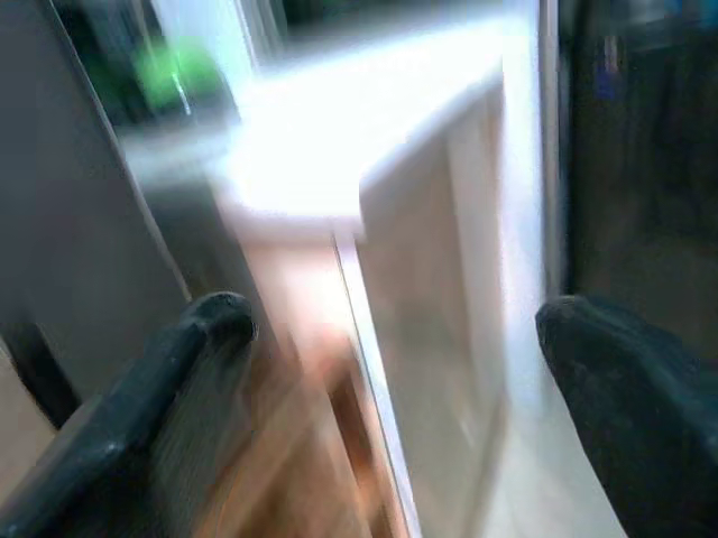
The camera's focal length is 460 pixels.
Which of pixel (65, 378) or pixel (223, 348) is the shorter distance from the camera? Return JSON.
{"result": "pixel (223, 348)"}
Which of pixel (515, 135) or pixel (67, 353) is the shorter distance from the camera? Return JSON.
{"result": "pixel (67, 353)"}
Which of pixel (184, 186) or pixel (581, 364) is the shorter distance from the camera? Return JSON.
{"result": "pixel (581, 364)"}
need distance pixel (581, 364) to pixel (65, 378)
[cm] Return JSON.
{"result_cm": 21.1}
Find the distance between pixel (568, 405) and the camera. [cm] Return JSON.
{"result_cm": 9.0}
